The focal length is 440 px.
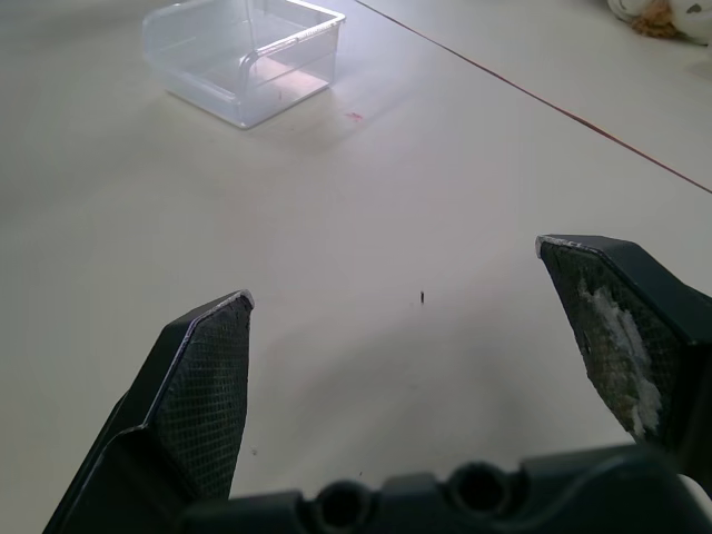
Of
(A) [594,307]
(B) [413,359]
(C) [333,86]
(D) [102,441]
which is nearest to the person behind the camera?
(D) [102,441]

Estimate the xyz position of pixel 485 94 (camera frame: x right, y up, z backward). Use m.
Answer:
(0.083, 0.106, -0.267)

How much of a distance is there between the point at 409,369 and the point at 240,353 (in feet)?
0.196

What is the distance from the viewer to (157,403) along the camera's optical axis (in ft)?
0.203

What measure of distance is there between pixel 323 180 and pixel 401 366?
107mm

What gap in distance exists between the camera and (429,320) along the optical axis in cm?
14.7

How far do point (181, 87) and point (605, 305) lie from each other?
250 mm

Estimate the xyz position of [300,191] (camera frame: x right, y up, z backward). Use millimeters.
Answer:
(-23, 34, -203)

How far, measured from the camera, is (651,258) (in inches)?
2.82

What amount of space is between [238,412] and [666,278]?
0.078 meters

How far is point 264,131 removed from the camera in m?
0.238

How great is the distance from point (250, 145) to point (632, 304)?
0.657ft

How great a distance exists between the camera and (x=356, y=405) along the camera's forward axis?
0.126m

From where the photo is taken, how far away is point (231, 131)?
0.236m

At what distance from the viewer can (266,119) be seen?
24.5 cm

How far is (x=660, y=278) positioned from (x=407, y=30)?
0.323m

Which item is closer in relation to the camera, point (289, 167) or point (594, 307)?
point (594, 307)

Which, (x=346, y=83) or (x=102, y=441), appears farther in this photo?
(x=346, y=83)

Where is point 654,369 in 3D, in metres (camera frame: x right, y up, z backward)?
(0.044, -0.015, -0.063)

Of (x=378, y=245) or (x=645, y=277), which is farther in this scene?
(x=378, y=245)

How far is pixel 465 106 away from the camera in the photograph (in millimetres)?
258

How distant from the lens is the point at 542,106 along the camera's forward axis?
25.8 centimetres

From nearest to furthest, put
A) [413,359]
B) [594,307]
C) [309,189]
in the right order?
[594,307] → [413,359] → [309,189]
